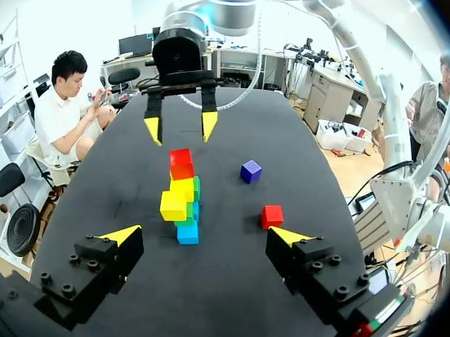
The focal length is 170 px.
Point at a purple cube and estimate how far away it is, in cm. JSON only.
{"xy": [251, 170], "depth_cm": 33.1}
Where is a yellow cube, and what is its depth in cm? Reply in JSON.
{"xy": [173, 205], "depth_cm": 21.3}
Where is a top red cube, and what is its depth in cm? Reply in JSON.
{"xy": [182, 168], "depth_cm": 22.7}
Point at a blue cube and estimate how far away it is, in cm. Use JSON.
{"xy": [188, 233], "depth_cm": 24.3}
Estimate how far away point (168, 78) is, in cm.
24.1
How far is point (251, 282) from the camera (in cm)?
20.9
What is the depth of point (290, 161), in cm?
38.9
